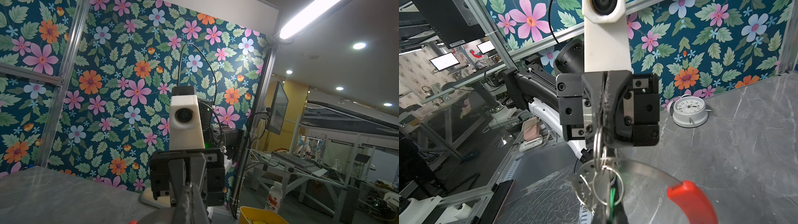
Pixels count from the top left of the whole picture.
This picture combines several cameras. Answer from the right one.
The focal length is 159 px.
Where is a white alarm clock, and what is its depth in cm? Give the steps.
Location: (689, 111)
Opposite edges: (684, 95), (693, 127)
Apparent span = √((693 - 684)² + (127 - 95)²) = 33 px
Physical span ≈ 12.6 cm
Distance = focal length × physical span / apparent span = 159 × 12.6 / 33 = 60.7 cm
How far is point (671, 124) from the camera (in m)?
0.604
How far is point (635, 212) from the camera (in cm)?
40.8
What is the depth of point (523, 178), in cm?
63.8
